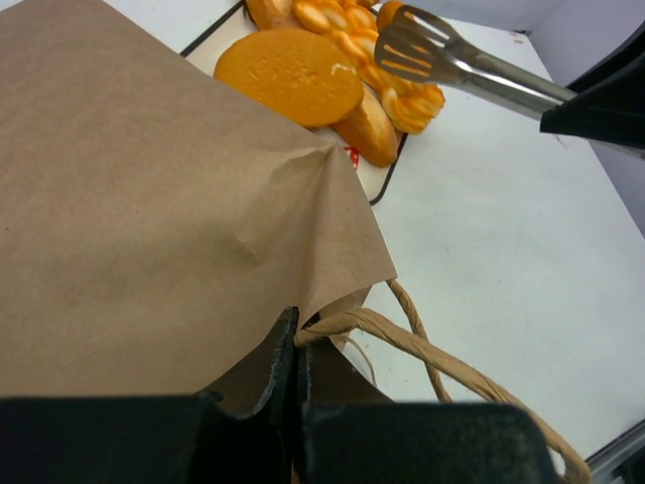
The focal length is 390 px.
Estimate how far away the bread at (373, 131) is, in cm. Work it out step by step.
True size ≈ 4.9 cm
Endpoints: (357, 149), (386, 117)
Size in pixels = √((386 - 357)² + (149 - 117)²) = 43 px
Depth = focal length · true size / size in pixels = 390 · 4.9 / 43 = 44.4 cm
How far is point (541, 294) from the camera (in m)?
0.515
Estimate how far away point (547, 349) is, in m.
0.480
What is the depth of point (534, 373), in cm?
45.5
